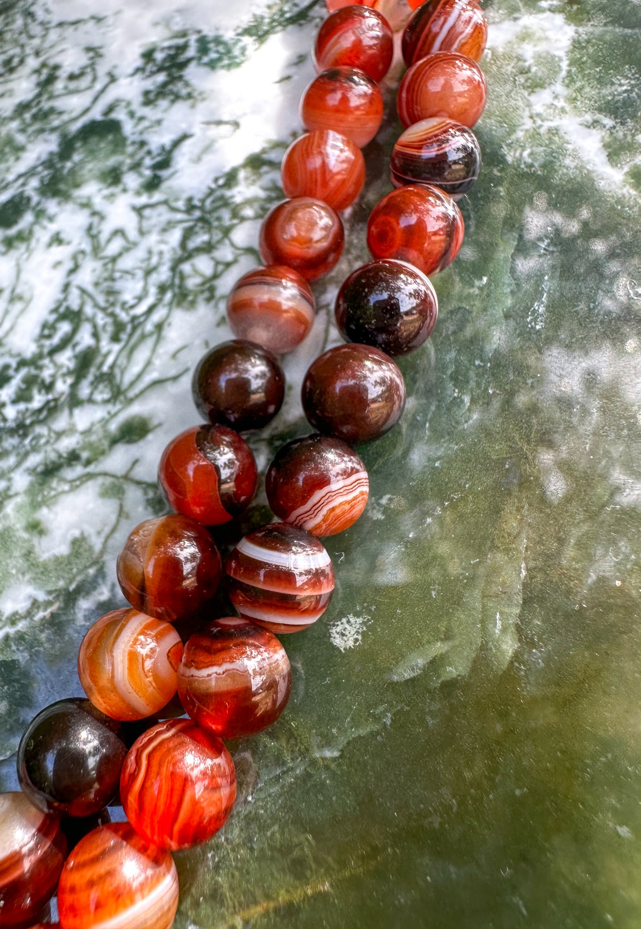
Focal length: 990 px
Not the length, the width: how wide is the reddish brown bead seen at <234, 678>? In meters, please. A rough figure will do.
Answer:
I'd say 0.01 m.
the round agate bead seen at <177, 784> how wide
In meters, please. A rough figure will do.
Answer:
I'd say 0.01 m.
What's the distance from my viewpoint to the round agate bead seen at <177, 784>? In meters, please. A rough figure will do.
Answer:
It's roughly 0.08 m from the lens.
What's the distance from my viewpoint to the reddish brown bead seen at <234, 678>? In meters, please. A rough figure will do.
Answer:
It's 0.08 m away.
